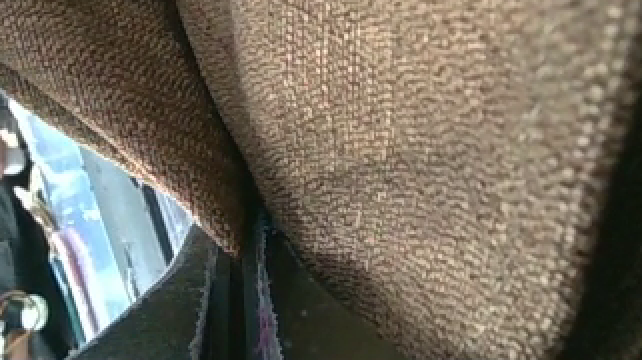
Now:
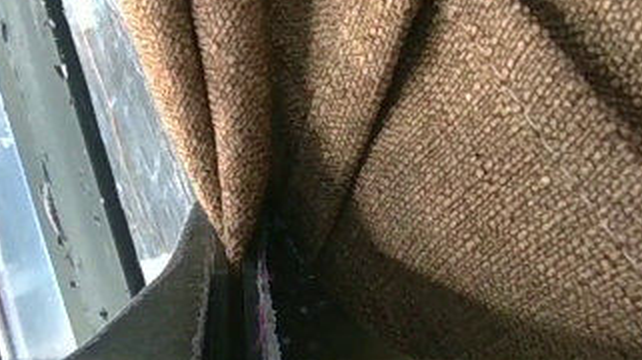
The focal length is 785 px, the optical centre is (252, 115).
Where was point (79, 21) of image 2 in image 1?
hidden
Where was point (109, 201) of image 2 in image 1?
hidden
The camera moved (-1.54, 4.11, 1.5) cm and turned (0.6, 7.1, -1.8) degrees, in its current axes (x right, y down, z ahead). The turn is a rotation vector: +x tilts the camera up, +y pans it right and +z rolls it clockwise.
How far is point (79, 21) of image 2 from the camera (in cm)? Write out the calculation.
In image 1: hidden, so can't triangulate
Depth ~ 24.5 cm
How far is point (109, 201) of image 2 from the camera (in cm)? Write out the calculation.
In image 1: hidden, so can't triangulate
Depth ~ 27.5 cm
